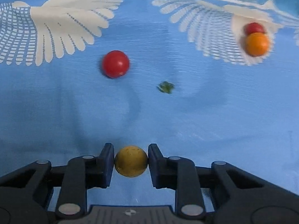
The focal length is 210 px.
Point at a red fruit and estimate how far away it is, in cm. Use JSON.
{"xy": [116, 64], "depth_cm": 22.6}
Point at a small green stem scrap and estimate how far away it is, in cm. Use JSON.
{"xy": [166, 87], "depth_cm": 24.1}
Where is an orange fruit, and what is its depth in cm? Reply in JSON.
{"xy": [257, 44], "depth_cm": 26.6}
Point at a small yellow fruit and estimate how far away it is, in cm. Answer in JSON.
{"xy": [131, 161], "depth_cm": 13.2}
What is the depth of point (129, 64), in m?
0.23
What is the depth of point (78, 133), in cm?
21.1
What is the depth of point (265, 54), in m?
0.29
